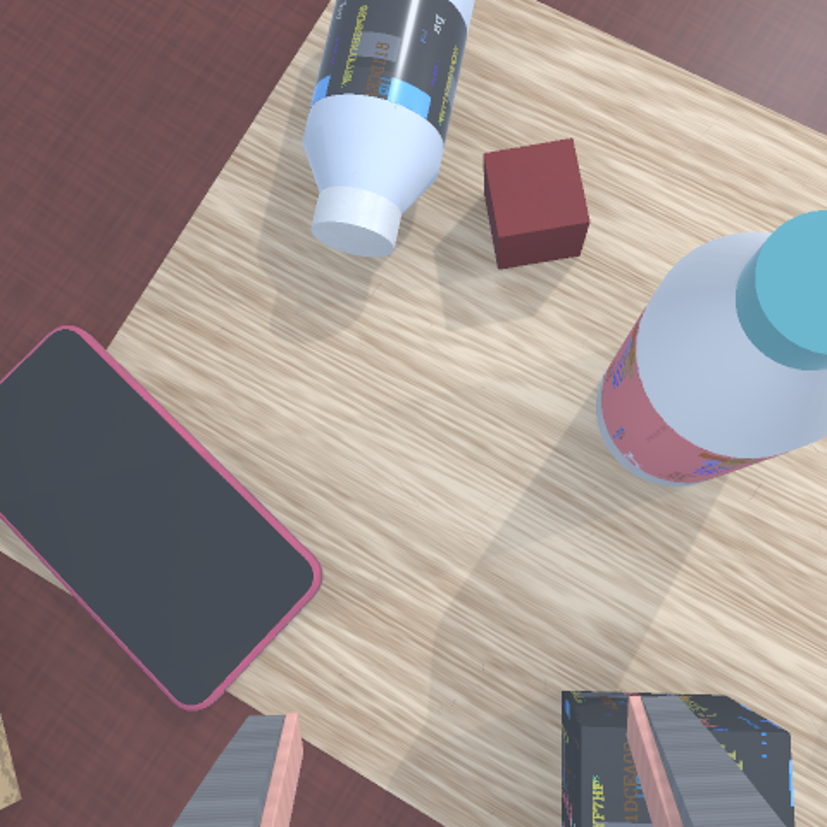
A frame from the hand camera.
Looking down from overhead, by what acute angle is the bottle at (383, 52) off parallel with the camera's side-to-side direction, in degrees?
79 degrees
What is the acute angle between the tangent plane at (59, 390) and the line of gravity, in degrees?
90 degrees
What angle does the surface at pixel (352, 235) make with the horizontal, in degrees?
90 degrees
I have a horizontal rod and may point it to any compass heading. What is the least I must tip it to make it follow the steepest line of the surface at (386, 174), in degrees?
46 degrees
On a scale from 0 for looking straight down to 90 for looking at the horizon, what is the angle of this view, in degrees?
12 degrees
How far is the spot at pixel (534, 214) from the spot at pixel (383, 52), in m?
0.07 m
